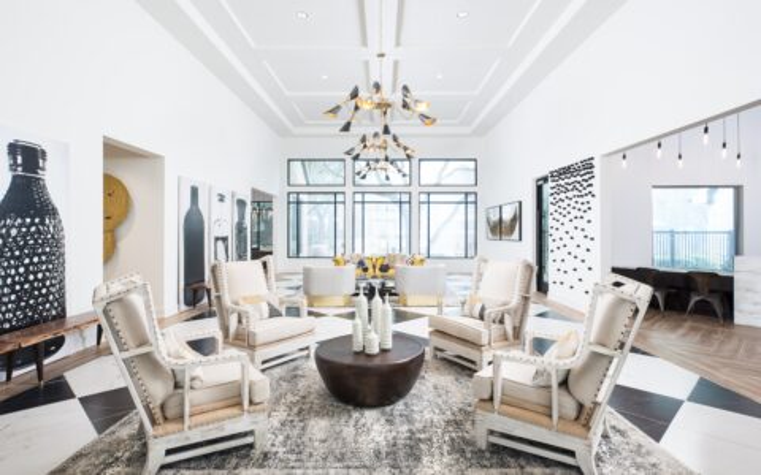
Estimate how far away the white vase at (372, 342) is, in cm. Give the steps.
Endpoints: (371, 329), (371, 355)
Actual span: about 19.4 cm
Span in the image = 355 - 329 = 26 px
Focal length: about 380 px
Depth = focal length * actual span / span in the image = 380 * 19.4 / 26 = 283.5 cm
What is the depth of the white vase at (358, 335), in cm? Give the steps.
Endpoints: (358, 316), (357, 352)
Actual span: about 27.3 cm
Span in the image = sqrt((358 - 357)^2 + (352 - 316)^2) = 36 px
Depth = focal length * actual span / span in the image = 380 * 27.3 / 36 = 288.2 cm
